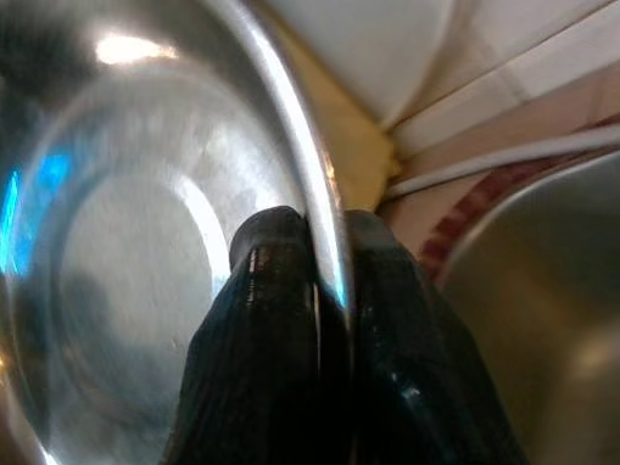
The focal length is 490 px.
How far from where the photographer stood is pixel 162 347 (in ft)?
0.447

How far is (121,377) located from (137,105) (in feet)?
0.267

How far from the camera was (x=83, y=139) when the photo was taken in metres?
0.153

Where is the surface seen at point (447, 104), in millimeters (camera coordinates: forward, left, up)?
(398, -112, 106)

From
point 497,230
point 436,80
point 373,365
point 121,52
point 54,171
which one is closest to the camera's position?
point 373,365

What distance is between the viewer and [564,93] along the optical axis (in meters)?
0.329

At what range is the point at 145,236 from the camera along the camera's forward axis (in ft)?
0.457

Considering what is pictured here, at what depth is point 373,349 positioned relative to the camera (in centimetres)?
6.3

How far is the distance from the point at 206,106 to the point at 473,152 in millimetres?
288

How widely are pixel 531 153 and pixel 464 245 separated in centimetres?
7.0

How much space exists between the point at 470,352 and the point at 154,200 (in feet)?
0.333

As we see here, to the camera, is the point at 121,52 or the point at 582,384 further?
the point at 582,384

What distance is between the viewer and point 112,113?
14.6 cm

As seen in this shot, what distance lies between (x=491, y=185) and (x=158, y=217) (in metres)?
0.250

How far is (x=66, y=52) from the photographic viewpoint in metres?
0.142

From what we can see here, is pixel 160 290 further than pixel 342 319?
Yes

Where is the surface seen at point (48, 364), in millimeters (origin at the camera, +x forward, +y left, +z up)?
(162, 88, -44)

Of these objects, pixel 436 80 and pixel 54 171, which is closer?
pixel 54 171

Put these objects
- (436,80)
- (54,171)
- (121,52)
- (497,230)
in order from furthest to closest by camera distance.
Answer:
(436,80), (497,230), (54,171), (121,52)

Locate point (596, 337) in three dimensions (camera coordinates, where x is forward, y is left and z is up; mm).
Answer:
(333, -191, -70)

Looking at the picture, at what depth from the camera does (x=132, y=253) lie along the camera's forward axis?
143 millimetres

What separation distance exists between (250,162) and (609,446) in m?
0.321

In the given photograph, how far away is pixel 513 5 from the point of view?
318mm
